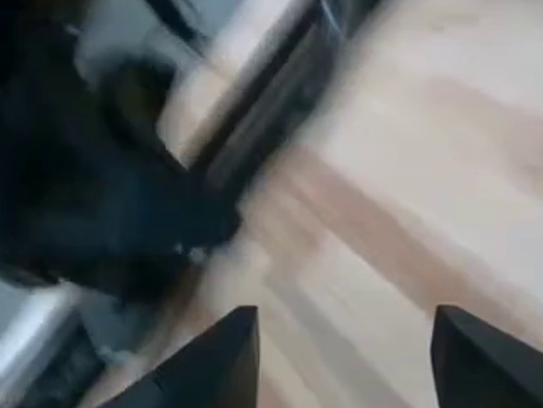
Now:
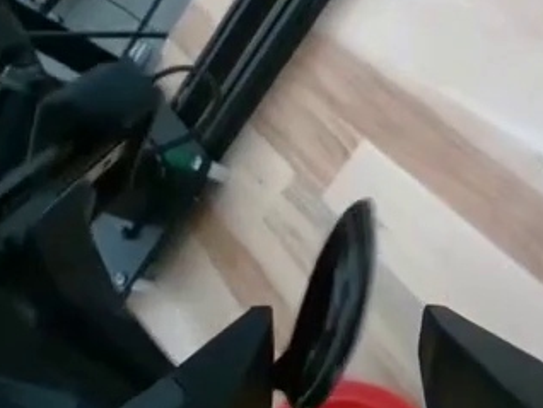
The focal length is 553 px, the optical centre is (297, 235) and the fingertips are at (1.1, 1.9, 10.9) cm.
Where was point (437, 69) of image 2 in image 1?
[395, 181]
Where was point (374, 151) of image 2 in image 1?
[342, 245]
